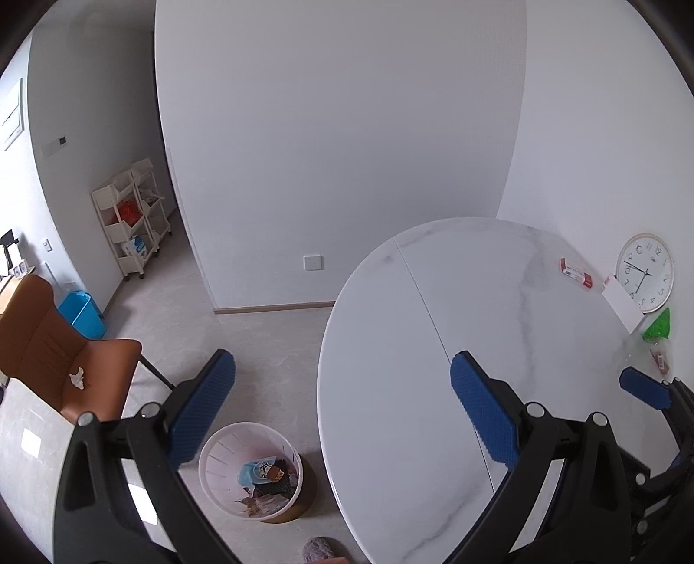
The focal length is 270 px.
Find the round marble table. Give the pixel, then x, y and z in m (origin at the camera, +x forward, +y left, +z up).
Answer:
(390, 369), at (0.455, -0.085, -0.155)

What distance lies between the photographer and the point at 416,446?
0.343 metres

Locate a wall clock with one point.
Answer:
[646, 272]

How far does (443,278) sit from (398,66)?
2.885 ft

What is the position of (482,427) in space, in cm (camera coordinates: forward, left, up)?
(7.9, -5.2, -5.4)

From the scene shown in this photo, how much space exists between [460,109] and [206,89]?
3.582 feet

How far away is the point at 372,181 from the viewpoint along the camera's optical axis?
3.755ft

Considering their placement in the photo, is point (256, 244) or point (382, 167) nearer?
point (382, 167)

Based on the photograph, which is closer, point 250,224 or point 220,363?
point 220,363

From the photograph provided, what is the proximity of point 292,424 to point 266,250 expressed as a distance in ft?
2.805

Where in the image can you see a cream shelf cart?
[130, 217]

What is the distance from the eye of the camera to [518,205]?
3.718 feet

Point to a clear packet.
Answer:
(659, 358)

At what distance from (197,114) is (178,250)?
5.245ft

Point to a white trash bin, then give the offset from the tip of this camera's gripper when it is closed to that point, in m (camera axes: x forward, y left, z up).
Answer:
[250, 471], offset (0.441, 0.255, -0.487)

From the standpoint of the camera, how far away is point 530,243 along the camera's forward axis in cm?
80.6

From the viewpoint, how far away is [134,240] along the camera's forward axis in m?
1.690

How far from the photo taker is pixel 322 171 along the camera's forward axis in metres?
1.084

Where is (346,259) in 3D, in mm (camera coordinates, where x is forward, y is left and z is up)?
(1423, -24, 126)

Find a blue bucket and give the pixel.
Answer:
(83, 315)

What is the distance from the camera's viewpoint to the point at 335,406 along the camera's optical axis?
0.400 meters

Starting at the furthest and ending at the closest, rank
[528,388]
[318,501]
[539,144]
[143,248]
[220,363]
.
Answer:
1. [143,248]
2. [539,144]
3. [318,501]
4. [528,388]
5. [220,363]

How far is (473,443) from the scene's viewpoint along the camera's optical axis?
0.336 m
